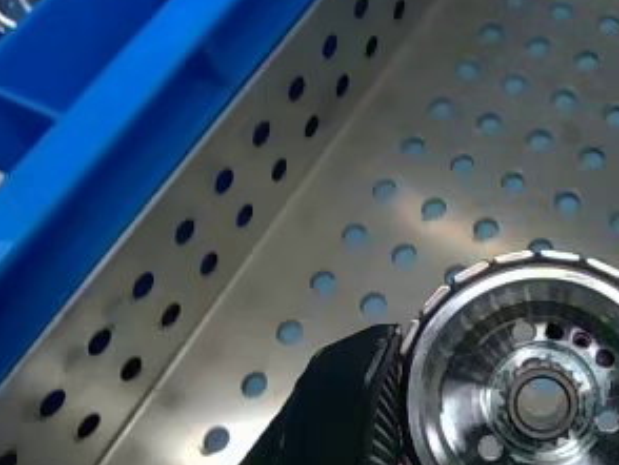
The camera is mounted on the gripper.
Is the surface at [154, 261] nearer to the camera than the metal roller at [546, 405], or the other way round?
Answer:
The metal roller at [546, 405]
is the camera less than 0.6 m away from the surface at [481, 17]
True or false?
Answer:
True
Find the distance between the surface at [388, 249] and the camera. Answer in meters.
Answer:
Approx. 0.250 m
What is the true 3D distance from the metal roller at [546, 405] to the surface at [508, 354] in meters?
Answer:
Approx. 0.008 m
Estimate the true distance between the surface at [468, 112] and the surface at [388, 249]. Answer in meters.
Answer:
Approx. 0.056 m
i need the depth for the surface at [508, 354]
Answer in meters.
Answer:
Approx. 0.099 m
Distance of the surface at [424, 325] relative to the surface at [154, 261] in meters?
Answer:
Approx. 0.139 m
